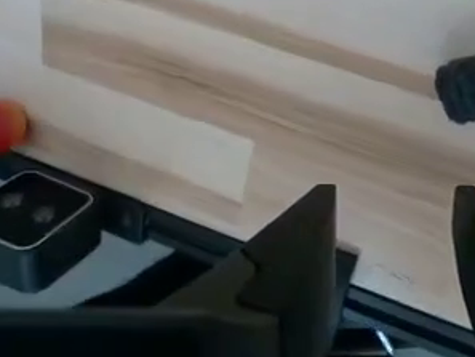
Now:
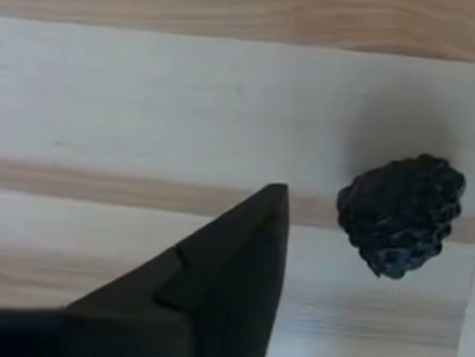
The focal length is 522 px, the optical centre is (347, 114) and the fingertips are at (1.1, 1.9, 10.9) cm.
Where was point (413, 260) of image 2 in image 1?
[474, 114]
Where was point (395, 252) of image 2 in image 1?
[465, 107]
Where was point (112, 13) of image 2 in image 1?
out of view
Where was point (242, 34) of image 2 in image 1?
out of view
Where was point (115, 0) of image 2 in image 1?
out of view
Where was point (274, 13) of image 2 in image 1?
out of view
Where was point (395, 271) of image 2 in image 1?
[461, 118]
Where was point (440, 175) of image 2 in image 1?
out of view
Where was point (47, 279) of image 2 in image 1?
[243, 96]
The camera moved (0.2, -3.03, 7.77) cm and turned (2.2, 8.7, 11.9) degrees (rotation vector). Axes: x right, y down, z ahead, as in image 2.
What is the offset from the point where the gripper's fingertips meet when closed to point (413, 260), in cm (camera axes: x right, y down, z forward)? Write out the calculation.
Match in image 1: (474, 114)
Lens distortion: small
Corrected for the turn = (474, 114) rotated by (-2.2, -8.7, -11.9) degrees = (392, 116)
Shift in y = 116 - 260 = -144 px
Pixels from centre = 116 - 114 = 2 px
Depth = (focal length * move down - pixels from centre * move ahead) / shift = (522 * (-3.03) - 2 * 7.77) / (-144) = (-1581.66 - 15.54) / (-144) = -1597.2 / (-144) = 11.1 cm
Right of the camera = (x - centre x) * depth / focal length = (413 - 347) * 11.1 / 522 = 1.4 cm
Down from the camera = (y - centre y) * depth / focal length = (260 - 114) * 11.1 / 522 = 3.1 cm
From the fingertips = (right, down, depth) - fingertips = (1.4, 3.1, 11.1) - (1.1, 1.9, 10.9) = (0.3, 1.2, 0.2) cm
Is that point where the fingertips would close? maybe
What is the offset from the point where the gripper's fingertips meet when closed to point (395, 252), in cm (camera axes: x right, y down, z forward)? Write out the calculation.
Match in image 1: (465, 107)
Lens distortion: small
Corrected for the turn = (465, 107) rotated by (-2.2, -8.7, -11.9) degrees = (383, 111)
Shift in y = 111 - 252 = -141 px
Pixels from centre = 111 - 114 = -3 px
Depth = (focal length * move down - pixels from centre * move ahead) / shift = (522 * (-3.03) - (-3) * 7.77) / (-141) = (-1581.66 - (-23.31)) / (-141) = -1558.35 / (-141) = 11.1 cm
Right of the camera = (x - centre x) * depth / focal length = (395 - 347) * 11.1 / 522 = 1.0 cm
Down from the camera = (y - centre y) * depth / focal length = (252 - 114) * 11.1 / 522 = 2.9 cm
From the fingertips = (right, down, depth) - fingertips = (1.0, 2.9, 11.1) - (1.1, 1.9, 10.9) = (-0.1, 1.0, 0.2) cm
Is that point where the fingertips would close? maybe
